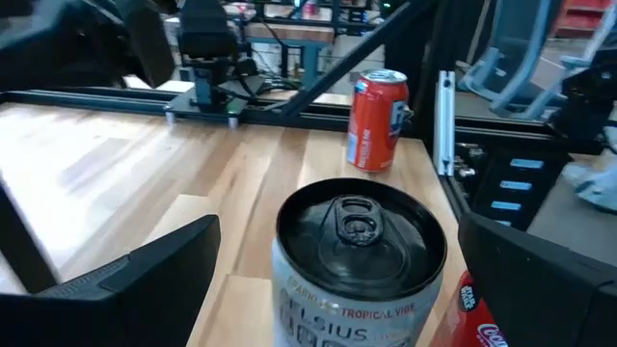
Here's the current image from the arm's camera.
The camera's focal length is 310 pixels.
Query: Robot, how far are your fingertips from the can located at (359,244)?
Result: 0.013 m
